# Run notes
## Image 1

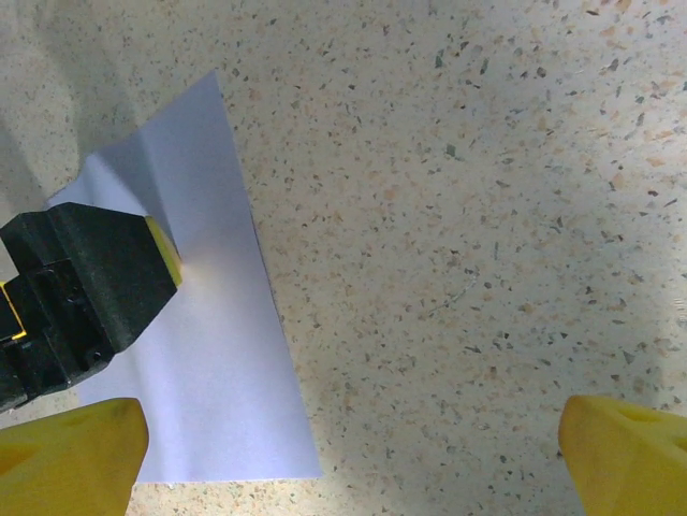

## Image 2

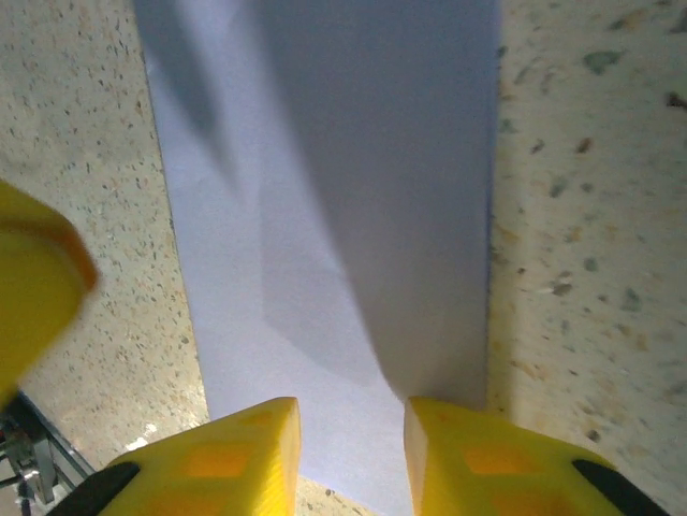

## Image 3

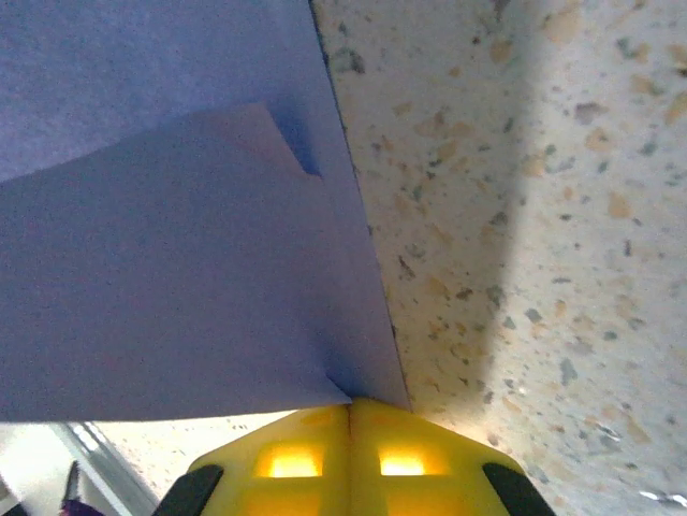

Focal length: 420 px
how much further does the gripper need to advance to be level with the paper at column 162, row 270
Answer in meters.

0.02 meters.

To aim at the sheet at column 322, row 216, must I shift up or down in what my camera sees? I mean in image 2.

Up.

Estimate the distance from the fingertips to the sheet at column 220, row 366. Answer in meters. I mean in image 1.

0.13 meters.

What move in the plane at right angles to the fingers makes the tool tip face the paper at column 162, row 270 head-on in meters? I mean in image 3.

0.04 meters to the left / 0.03 meters up.

